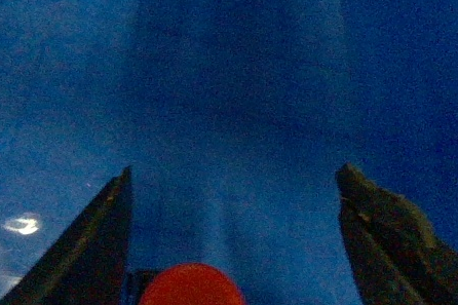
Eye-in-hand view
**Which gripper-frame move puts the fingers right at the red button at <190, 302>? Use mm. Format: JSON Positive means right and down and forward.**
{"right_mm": -10, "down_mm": 29, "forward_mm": -10}

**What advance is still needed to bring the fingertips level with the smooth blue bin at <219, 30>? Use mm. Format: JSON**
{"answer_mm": 251}

